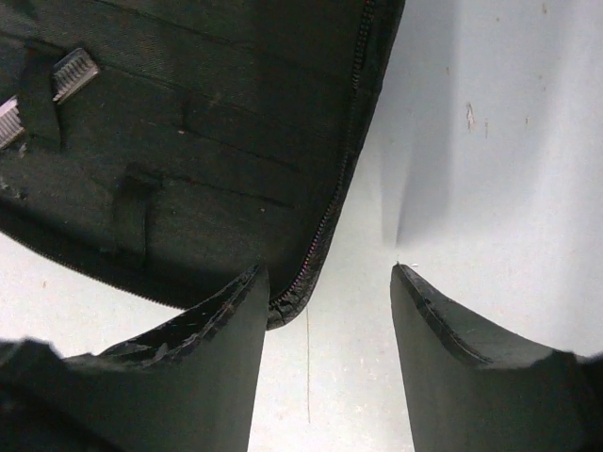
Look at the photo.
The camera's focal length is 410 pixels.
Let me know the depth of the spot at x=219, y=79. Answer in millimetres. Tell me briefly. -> From the lens, the spot at x=219, y=79 is about 153 mm away.
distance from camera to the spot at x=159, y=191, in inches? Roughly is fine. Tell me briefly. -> In this image, the depth of the spot at x=159, y=191 is roughly 7 in.
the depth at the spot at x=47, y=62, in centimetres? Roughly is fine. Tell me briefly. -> In this image, the depth of the spot at x=47, y=62 is roughly 17 cm.
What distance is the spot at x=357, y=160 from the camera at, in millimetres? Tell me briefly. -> The distance from the camera to the spot at x=357, y=160 is 151 mm.
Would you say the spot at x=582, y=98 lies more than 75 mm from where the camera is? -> yes
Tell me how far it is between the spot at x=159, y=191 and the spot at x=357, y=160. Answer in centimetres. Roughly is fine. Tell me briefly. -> From the spot at x=159, y=191 to the spot at x=357, y=160 it is 8 cm.
